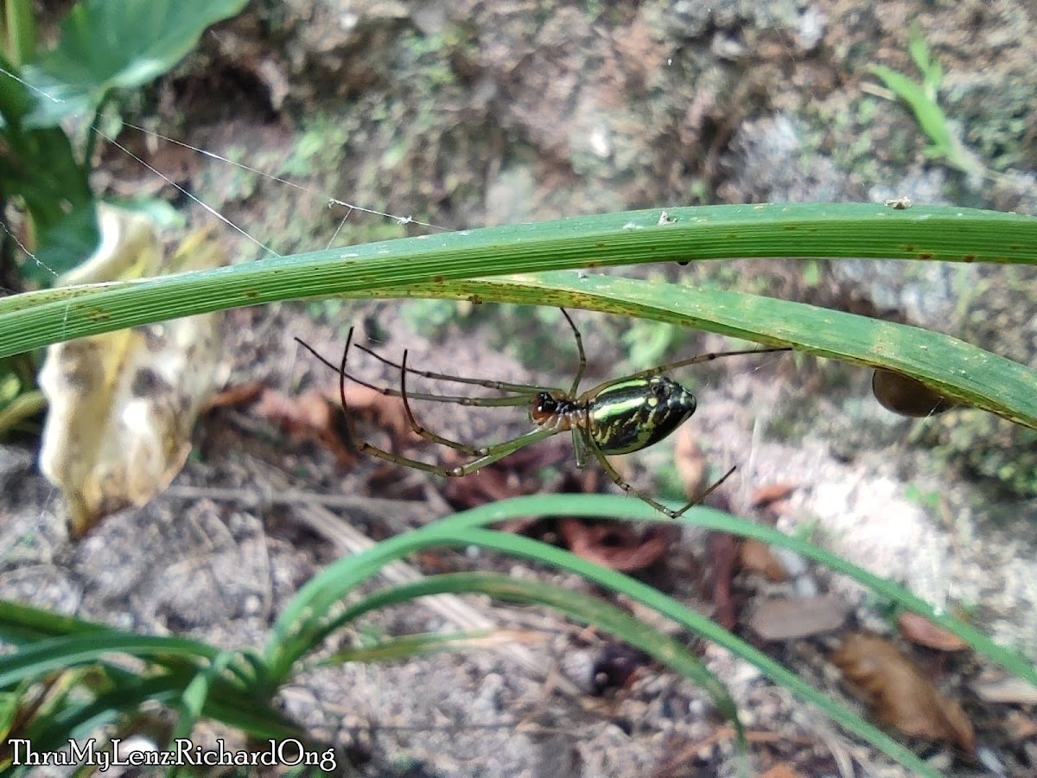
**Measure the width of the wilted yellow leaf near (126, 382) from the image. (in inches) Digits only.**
0.7

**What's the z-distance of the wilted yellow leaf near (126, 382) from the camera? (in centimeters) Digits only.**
8.3

